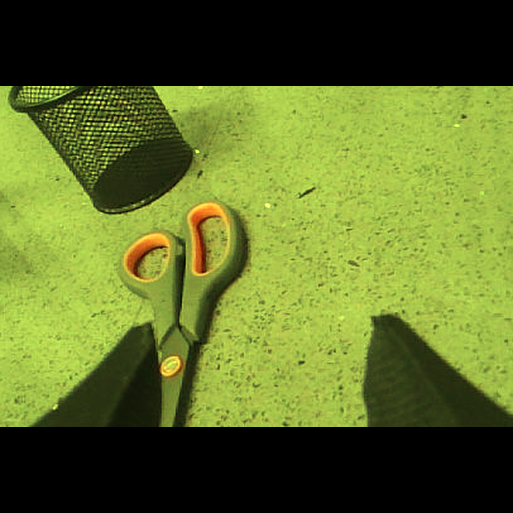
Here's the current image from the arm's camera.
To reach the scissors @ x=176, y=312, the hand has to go left.
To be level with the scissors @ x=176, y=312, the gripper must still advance 7.3 inches.
